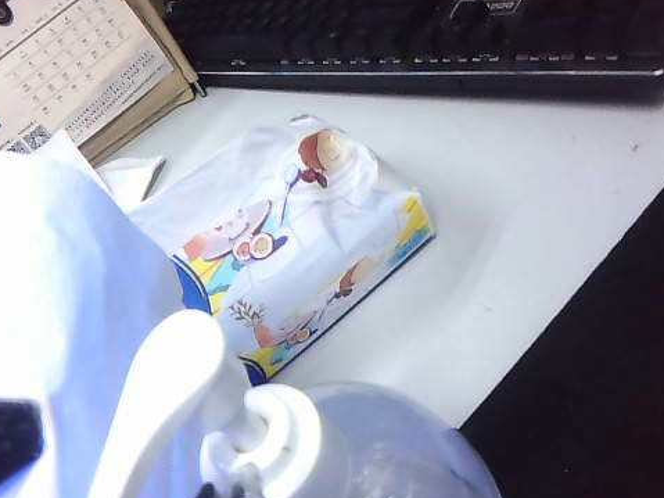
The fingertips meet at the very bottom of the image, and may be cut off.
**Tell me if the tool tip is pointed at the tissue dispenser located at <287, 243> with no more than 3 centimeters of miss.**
no

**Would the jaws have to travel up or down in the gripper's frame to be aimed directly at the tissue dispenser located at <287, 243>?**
down

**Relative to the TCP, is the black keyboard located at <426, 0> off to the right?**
yes

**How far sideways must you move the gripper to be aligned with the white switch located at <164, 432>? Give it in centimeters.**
1.0 centimeters left

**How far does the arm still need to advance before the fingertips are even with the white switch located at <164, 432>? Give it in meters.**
approximately 0.009 meters

